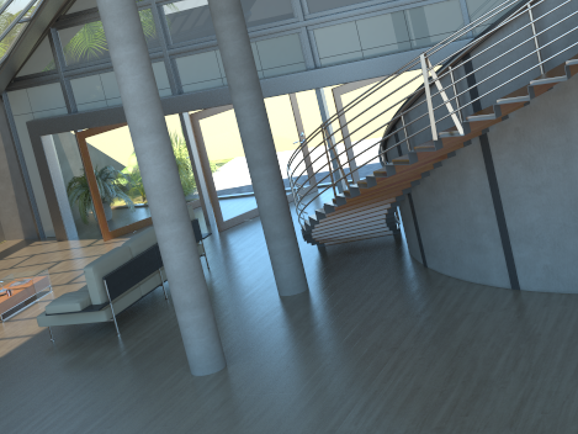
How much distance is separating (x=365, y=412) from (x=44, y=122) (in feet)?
37.7

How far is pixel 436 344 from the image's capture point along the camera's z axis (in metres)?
10.7

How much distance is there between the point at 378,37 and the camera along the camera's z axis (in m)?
16.2

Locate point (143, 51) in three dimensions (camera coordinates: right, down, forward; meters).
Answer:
(-1.44, -1.64, 10.70)

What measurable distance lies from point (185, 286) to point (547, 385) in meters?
3.76

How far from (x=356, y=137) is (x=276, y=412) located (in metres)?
7.24

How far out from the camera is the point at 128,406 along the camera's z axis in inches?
432

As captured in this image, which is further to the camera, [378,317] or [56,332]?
[56,332]

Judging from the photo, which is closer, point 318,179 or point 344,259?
point 344,259

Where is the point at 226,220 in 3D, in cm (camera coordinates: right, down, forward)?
(-102, 5, 1778)

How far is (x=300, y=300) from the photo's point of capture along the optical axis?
43.0ft

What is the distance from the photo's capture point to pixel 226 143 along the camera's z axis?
1776 centimetres

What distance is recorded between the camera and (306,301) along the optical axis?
42.7 feet

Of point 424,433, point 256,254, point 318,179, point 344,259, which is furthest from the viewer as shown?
point 318,179

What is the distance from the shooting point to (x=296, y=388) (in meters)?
10.4

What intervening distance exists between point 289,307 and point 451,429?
4.31 m

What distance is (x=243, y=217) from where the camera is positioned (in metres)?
18.0

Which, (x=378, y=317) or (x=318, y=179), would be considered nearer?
(x=378, y=317)

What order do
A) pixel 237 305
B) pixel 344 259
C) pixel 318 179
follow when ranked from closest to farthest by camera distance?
1. pixel 237 305
2. pixel 344 259
3. pixel 318 179

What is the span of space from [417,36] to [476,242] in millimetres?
4981

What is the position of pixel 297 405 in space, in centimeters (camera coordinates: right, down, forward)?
(7, 168, 1004)

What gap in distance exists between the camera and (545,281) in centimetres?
1139

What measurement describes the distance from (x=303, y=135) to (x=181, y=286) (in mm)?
8136
